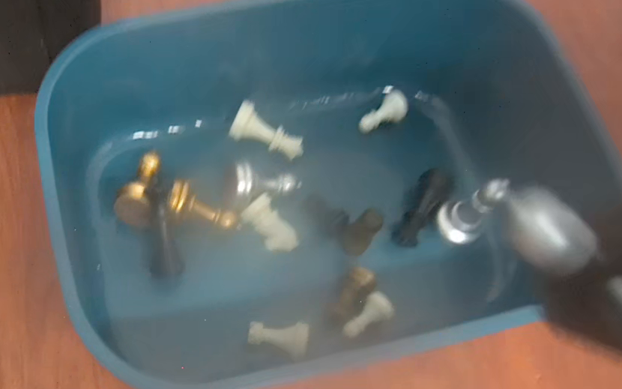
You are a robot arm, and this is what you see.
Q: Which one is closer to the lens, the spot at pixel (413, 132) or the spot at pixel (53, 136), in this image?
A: spot at pixel (53, 136)
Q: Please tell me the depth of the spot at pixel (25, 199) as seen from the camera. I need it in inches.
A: 9.7
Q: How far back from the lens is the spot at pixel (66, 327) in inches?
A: 8.8
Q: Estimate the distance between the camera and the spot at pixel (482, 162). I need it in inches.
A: 13.0
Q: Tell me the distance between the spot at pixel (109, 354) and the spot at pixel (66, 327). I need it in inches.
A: 3.0
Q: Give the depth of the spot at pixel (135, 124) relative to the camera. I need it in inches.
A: 10.8
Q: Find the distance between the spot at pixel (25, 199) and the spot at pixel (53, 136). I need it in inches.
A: 2.5
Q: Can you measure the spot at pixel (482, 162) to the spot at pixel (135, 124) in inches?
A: 7.7
